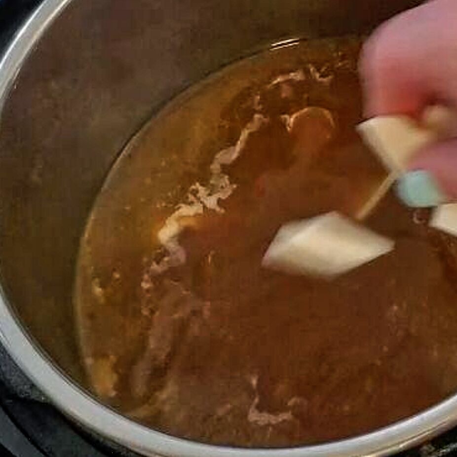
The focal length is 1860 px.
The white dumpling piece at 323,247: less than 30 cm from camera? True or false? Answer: False
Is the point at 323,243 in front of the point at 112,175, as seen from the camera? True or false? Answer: True
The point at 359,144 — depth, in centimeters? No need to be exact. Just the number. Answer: 69
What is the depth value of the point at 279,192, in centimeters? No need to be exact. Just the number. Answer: 68
